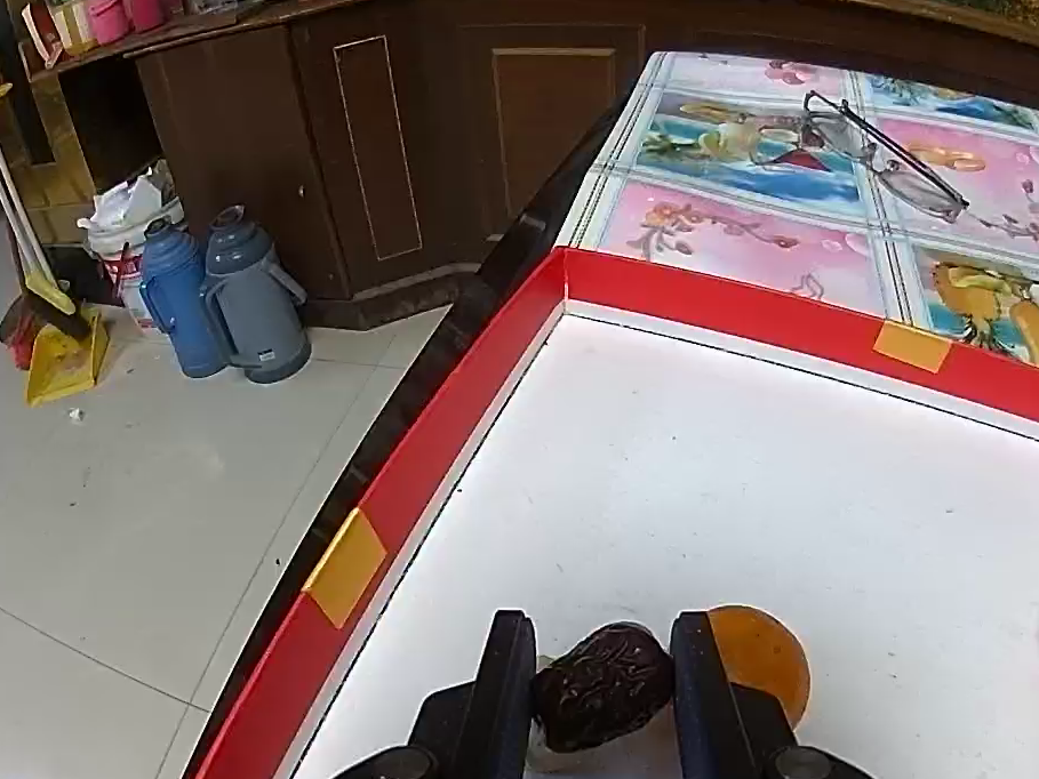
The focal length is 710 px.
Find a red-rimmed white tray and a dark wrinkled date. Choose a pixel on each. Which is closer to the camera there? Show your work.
Red-rimmed white tray: at (909, 346), depth ≈ 20.9 cm
Dark wrinkled date: at (606, 685), depth ≈ 11.4 cm
Depths: 11.4 < 20.9
Closer: dark wrinkled date
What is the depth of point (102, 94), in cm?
121.1
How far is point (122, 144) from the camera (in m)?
1.32
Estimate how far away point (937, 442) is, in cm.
20.5
